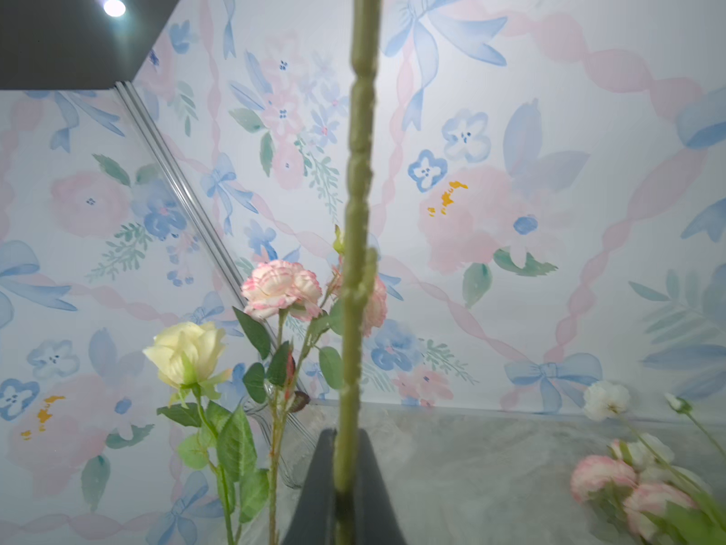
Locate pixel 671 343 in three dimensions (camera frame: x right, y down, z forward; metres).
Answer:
(0.428, 0.092, 0.455)

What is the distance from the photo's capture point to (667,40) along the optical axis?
0.339 meters

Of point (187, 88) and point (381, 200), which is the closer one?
point (381, 200)

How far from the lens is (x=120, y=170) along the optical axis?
68.7 cm

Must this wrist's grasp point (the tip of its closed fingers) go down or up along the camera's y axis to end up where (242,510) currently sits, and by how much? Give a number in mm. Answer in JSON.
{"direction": "down", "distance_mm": 148}

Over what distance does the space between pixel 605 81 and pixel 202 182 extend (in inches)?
31.50

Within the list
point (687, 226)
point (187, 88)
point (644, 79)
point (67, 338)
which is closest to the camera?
point (644, 79)

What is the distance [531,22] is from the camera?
1.236 ft

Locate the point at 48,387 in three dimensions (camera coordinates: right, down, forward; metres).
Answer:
(-0.576, 0.197, 0.520)

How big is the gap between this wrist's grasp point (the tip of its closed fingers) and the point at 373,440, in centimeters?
66.7

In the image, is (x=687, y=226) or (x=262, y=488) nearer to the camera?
(x=262, y=488)

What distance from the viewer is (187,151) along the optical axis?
74.0cm

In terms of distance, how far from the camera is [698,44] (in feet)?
1.087

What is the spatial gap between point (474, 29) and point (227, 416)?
1.714ft

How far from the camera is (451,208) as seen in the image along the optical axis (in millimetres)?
516

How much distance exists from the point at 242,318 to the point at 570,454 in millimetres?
538

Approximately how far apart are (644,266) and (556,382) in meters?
0.232

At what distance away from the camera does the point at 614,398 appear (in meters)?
0.484

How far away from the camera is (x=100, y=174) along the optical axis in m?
0.650

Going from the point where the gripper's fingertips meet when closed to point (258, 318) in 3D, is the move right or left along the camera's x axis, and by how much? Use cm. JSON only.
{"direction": "left", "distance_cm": 8.8}

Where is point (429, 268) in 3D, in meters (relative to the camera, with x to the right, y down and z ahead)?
(0.122, -0.007, 0.581)

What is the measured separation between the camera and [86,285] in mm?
591

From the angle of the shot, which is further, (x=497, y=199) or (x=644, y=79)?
(x=497, y=199)

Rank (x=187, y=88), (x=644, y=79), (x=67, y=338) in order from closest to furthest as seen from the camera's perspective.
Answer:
(x=644, y=79), (x=67, y=338), (x=187, y=88)

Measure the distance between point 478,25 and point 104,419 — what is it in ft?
2.936

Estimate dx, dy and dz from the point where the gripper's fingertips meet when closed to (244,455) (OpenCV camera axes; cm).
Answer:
(-10.8, 11.5, 19.4)

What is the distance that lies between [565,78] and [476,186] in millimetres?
153
